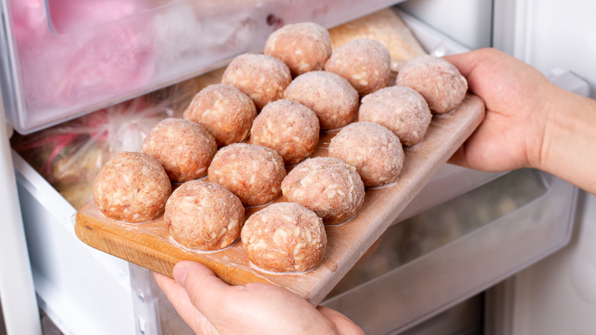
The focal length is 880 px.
I'm trying to figure out if the spot at (521, 224) or the raw meatball at (284, 238) is closer to the camera. Which? Answer in a sentence.
Answer: Weighing the spot at (521, 224) against the raw meatball at (284, 238) for camera distance, the nearer is the raw meatball at (284, 238).
Tell me the distance from the viewpoint to the wooden cutting board. I need it in centimeters. Answer in a sentence.
Answer: In this image, the depth of the wooden cutting board is roughly 51.9 cm.
Tell me how far into the scene the spot at (145, 82) sits, measured from the camera. I need it in centimeters. Tell me briefly.
Answer: The spot at (145, 82) is at a depth of 64.7 cm.
Need depth of the spot at (344, 67) from the camera. I need it in centimeters. Answer in a sentence.
Answer: From the viewpoint of this photo, the spot at (344, 67) is 61.2 cm away.
Give me the range from the camera to the spot at (293, 118). I need it in centimeters. Answer in a sentence.
Answer: Measured from the camera, the spot at (293, 118) is 55.3 cm away.
